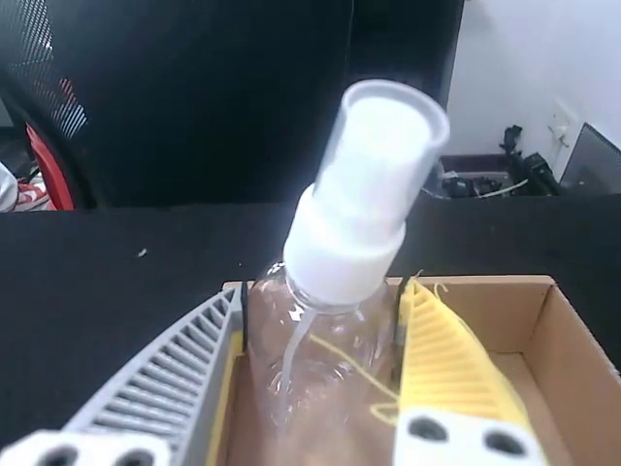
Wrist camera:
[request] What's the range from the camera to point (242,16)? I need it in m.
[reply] 0.408
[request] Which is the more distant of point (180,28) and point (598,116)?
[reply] point (598,116)
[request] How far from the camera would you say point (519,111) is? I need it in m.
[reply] 1.494
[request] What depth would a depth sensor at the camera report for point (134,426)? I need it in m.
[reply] 0.080
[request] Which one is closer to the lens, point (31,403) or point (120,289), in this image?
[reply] point (31,403)
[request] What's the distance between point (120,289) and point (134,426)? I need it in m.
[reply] 0.245
